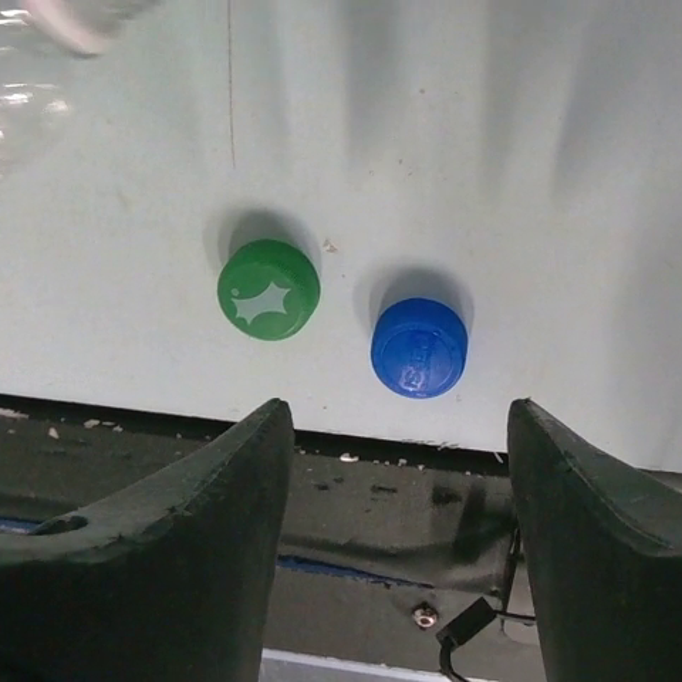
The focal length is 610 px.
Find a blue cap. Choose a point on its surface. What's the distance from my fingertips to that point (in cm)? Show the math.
Where the fingertips would meet: at (398, 415), depth ≈ 14.9 cm
Blue cap: at (419, 340), depth ≈ 18.4 cm
Ahead = object depth - fingertip depth = 18.4 - 14.9 = 3.5 cm
Right of the fingertips ≈ 0.6 cm
Down from the fingertips ≈ -1.8 cm
Straight-line distance = √(ahead² + right² + down²) = √(3.5² + 0.6² + (-1.8)²) = 4.0 cm
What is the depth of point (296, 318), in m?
0.19
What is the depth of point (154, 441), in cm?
23.1
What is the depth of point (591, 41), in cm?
15.1
